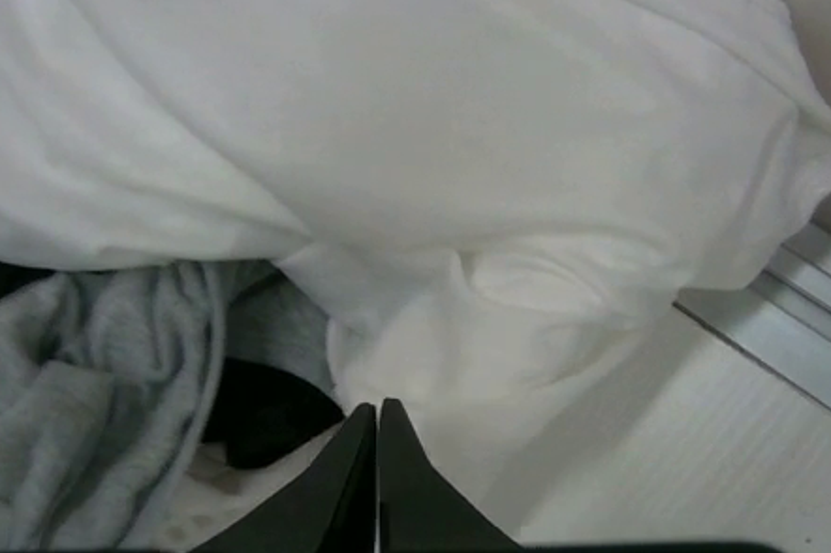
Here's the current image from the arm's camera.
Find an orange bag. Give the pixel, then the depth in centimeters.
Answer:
I can't find the orange bag in this picture.
